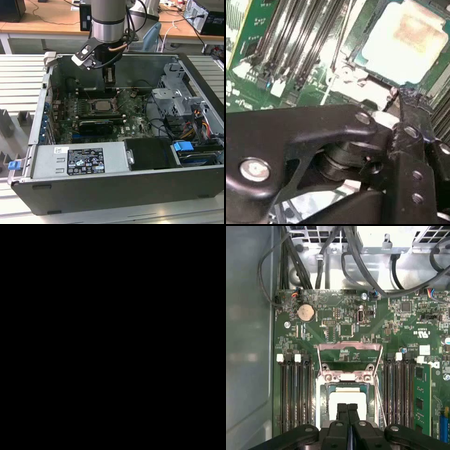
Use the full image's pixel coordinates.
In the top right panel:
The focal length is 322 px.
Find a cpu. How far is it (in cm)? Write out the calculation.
Pixel: (408, 37)
Edges: (384, 76), (426, 9)
Size in pixels = √((426 - 384)² + (76 - 9)²) = 79 px
True size ≈ 4.8 cm
Distance from the camera = focal length · true size / size in pixels = 322 · 4.8 / 79 = 19.6 cm
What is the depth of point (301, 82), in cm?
21.2
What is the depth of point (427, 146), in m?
0.13
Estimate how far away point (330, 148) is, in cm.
10.6
